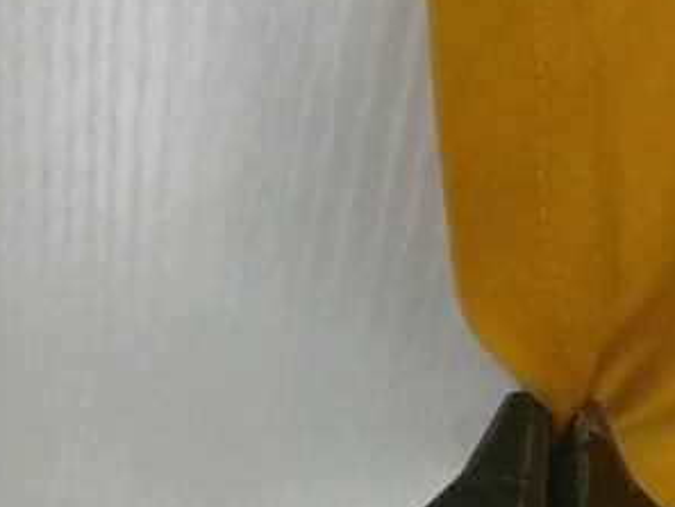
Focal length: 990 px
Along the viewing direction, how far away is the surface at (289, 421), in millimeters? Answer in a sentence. The depth of the surface at (289, 421) is 155 millimeters.
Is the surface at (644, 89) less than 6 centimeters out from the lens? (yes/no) no
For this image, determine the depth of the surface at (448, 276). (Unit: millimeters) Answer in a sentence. The camera is separated from the surface at (448, 276) by 142 millimeters.
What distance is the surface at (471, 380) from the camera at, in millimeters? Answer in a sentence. The surface at (471, 380) lies at roughly 147 millimeters from the camera.
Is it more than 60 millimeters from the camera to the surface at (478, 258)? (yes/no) yes
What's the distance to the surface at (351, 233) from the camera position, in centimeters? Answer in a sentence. Along the camera's viewing axis, the surface at (351, 233) is 14.3 centimeters out.
